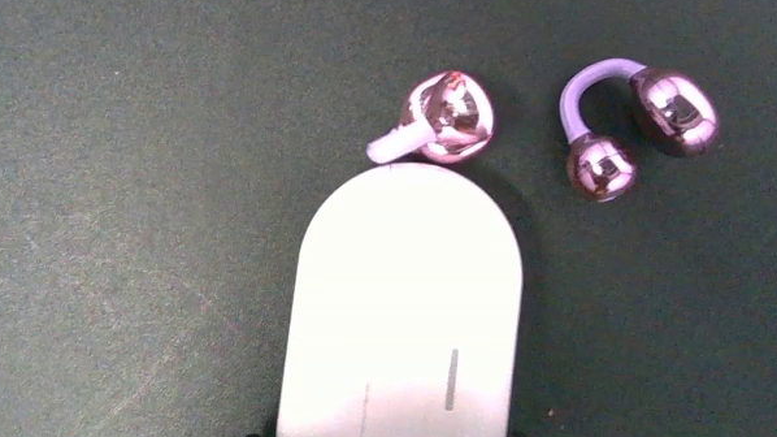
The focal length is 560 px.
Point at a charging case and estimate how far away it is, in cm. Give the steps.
Position in the image: (408, 277)
Endpoints: (292, 306), (516, 328)
Apparent size = √((516 - 292)² + (328 - 306)²) = 225 px
Actual size ≈ 4.0 cm
Depth = focal length · actual size / apparent size = 560 · 4.0 / 225 = 10.0 cm
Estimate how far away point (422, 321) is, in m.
0.094
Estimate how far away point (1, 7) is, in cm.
11.4
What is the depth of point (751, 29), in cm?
12.0
